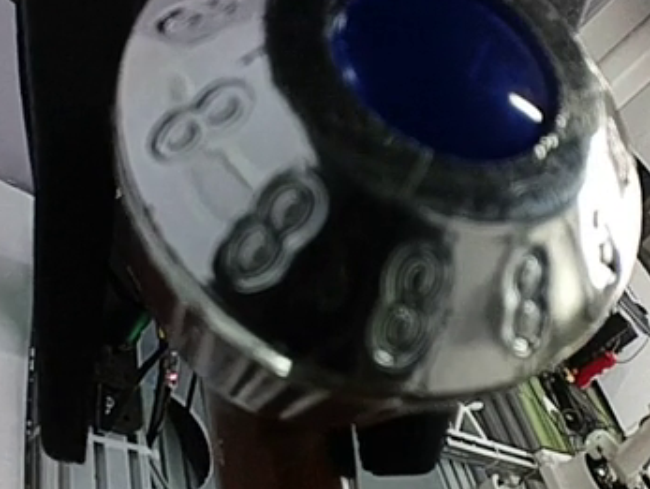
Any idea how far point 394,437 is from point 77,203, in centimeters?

About 4.9 cm.

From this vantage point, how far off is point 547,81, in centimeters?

About 5.6 cm.

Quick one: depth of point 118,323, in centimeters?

About 49.1 cm.

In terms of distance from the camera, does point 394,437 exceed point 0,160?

No.

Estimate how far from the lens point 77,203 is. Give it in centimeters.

About 6.5 cm.

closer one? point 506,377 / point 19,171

Point 506,377.

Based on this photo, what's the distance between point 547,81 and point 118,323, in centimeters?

About 48.0 cm.

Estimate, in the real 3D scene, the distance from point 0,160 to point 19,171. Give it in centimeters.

About 2.3 cm.

